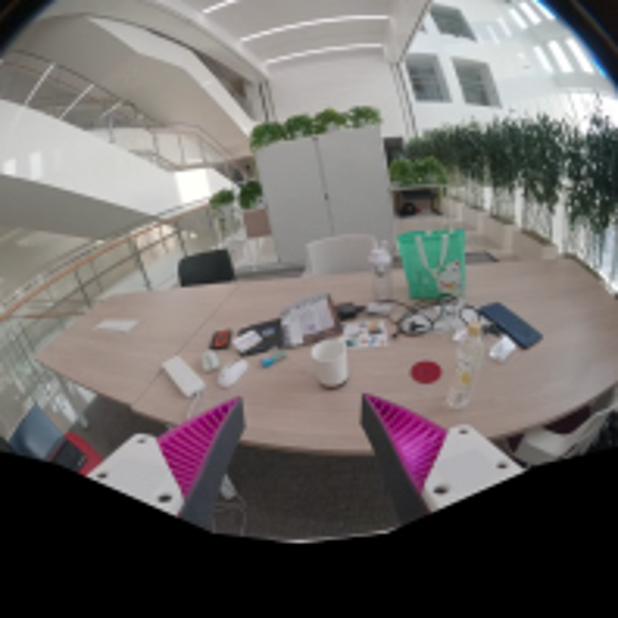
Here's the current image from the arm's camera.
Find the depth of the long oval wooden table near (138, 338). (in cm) 118.7 cm
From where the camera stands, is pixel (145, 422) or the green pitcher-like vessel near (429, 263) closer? the green pitcher-like vessel near (429, 263)
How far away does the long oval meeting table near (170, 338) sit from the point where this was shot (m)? 1.132 m
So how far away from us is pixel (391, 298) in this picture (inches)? 42.7 in
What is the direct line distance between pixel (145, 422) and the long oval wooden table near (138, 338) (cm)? 98.4 cm
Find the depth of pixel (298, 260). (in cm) 360.9 cm
